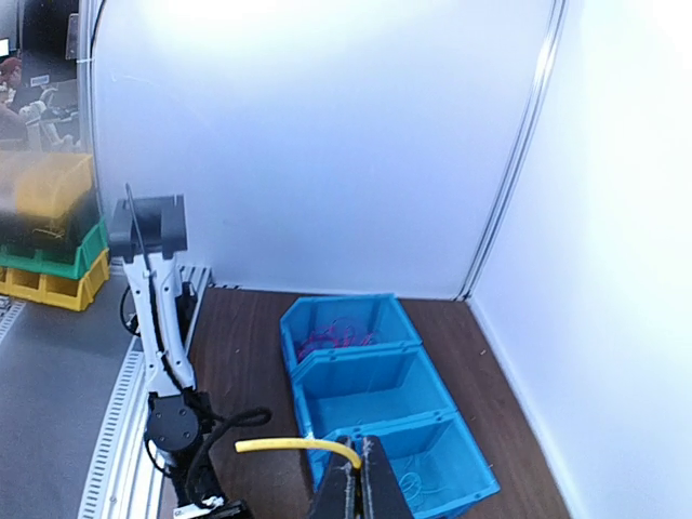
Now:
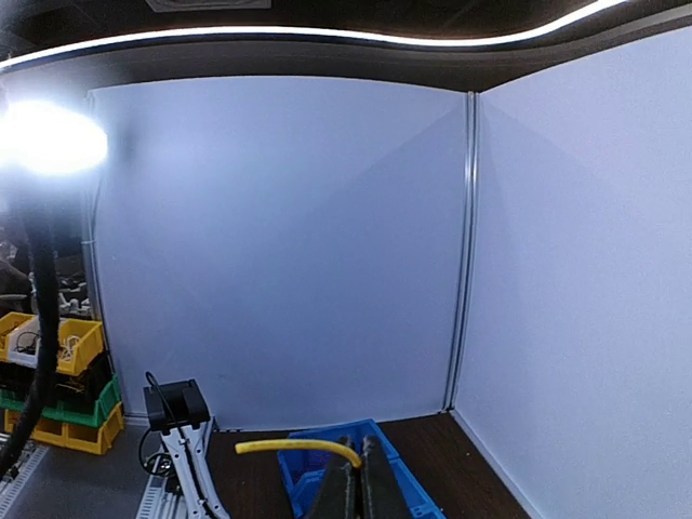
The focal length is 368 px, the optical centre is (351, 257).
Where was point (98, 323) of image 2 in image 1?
[88, 156]
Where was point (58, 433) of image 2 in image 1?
[35, 286]
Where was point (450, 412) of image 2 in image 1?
[467, 300]
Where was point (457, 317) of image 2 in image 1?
[499, 199]
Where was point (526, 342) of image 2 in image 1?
[578, 246]
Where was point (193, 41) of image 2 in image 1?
out of view
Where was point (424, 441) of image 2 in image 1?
[439, 328]
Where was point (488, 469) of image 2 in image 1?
[501, 375]
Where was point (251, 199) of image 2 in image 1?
[292, 18]
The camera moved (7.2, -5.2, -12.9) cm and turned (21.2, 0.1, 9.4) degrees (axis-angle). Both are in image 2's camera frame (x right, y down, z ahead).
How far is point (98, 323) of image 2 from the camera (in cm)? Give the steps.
Match in image 1: (88, 156)
Lens distortion: too large to triangulate
Depth ~ 79.0 cm
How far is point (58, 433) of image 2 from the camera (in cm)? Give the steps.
Match in image 1: (35, 286)
Lens distortion: too large to triangulate
Depth ~ 68.2 cm
